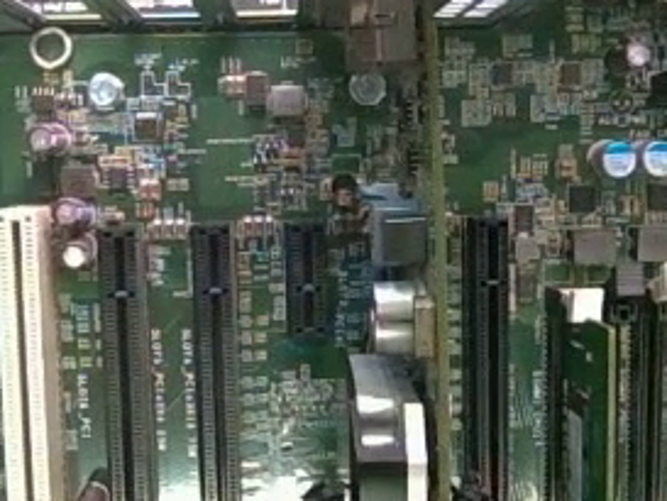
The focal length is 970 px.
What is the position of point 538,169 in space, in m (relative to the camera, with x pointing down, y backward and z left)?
(-0.019, -0.221, -0.047)

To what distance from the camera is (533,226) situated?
222mm

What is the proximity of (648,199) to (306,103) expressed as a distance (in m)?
0.083

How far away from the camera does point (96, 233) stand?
212mm

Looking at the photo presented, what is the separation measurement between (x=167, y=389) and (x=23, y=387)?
31 mm

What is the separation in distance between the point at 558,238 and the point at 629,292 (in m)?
0.023

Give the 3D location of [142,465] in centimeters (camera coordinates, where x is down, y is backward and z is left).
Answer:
(4.9, -22.2, 4.4)

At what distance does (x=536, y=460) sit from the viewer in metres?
0.226

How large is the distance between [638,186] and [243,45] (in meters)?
0.097

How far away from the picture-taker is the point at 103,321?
217mm

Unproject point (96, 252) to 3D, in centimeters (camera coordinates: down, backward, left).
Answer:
(0.0, -21.2, 5.2)

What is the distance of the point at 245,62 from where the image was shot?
215 mm

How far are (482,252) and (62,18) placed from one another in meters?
0.105

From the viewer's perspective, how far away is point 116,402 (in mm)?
220

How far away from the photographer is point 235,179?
0.714ft

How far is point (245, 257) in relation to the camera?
0.219m

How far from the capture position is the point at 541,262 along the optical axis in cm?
22.3

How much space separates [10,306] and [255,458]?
0.212 ft
